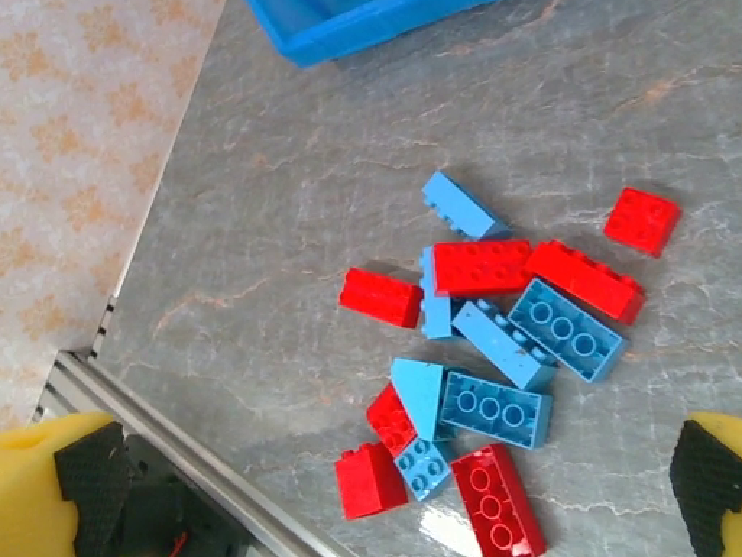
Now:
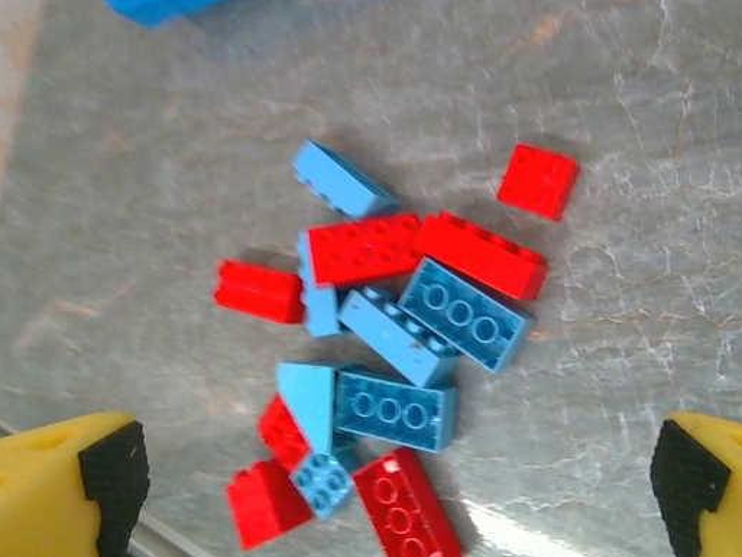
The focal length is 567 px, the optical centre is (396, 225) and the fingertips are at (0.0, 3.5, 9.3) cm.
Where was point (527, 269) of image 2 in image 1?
[626, 295]
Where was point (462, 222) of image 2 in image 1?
[570, 250]
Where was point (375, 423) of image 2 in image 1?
[476, 418]
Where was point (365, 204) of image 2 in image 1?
[484, 228]
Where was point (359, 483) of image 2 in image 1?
[456, 471]
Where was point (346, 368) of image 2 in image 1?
[453, 368]
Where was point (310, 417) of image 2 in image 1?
[418, 407]
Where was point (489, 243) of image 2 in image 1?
[594, 269]
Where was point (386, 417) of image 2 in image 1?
[487, 414]
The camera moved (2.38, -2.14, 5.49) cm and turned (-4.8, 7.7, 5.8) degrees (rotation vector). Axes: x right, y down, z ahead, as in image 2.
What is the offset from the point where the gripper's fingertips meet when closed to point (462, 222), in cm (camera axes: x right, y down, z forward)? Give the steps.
Match in image 1: (570, 250)
Lens distortion: small
With the camera's turn undone = (570, 250) rotated by (4.8, -7.7, -5.8) degrees = (489, 189)
Disparity in y = 189 - 222 = -33 px
Pixels from centre = 189 - 225 = -36 px
Depth = (focal length * move down - pixels from centre * move ahead) / disparity = (567 * (-2.14) - (-36) * 5.49) / (-33) = (-1213.38 - (-197.64)) / (-33) = -1015.74 / (-33) = 30.8 cm
Right of the camera = (x - centre x) * depth / focal length = (462 - 396) * 30.8 / 567 = 3.6 cm
Down from the camera = (y - centre y) * depth / focal length = (222 - 225) * 30.8 / 567 = -0.2 cm
Offset = (right, down, depth) - fingertips = (3.6, -0.2, 30.8) - (0.0, 3.5, 9.3) = (3.6, -3.7, 21.5) cm
Between the fingers? no
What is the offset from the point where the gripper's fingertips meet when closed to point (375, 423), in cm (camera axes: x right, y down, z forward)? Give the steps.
Match in image 1: (476, 418)
Lens distortion: small
With the camera's turn undone = (476, 418) rotated by (4.8, -7.7, -5.8) degrees = (414, 360)
Disparity in y = 360 - 423 = -63 px
Pixels from centre = 360 - 225 = 135 px
Depth = (focal length * move down - pixels from centre * move ahead) / disparity = (567 * (-2.14) - 135 * 5.49) / (-63) = (-1213.38 - 741.15) / (-63) = -1954.53 / (-63) = 31.0 cm
Right of the camera = (x - centre x) * depth / focal length = (375 - 396) * 31.0 / 567 = -1.1 cm
Down from the camera = (y - centre y) * depth / focal length = (423 - 225) * 31.0 / 567 = 10.8 cm
Offset = (right, down, depth) - fingertips = (-1.1, 10.8, 31.0) - (0.0, 3.5, 9.3) = (-1.1, 7.3, 21.7) cm
Between the fingers? no
